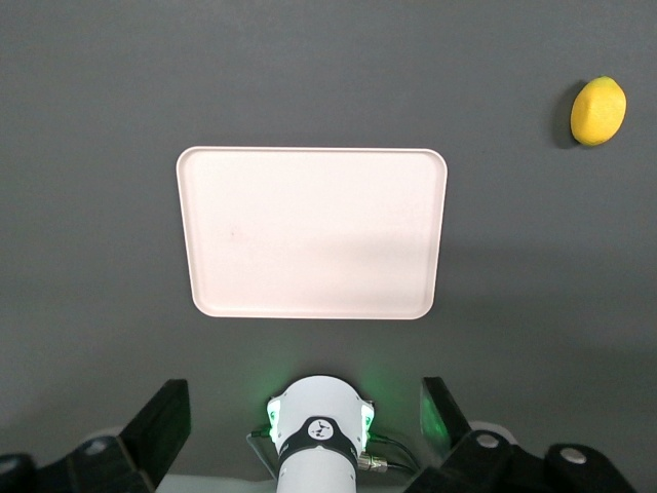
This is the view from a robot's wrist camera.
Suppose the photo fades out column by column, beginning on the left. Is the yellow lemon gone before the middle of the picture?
no

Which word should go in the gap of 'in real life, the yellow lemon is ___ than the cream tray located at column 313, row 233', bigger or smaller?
smaller

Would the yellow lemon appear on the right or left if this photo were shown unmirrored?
right

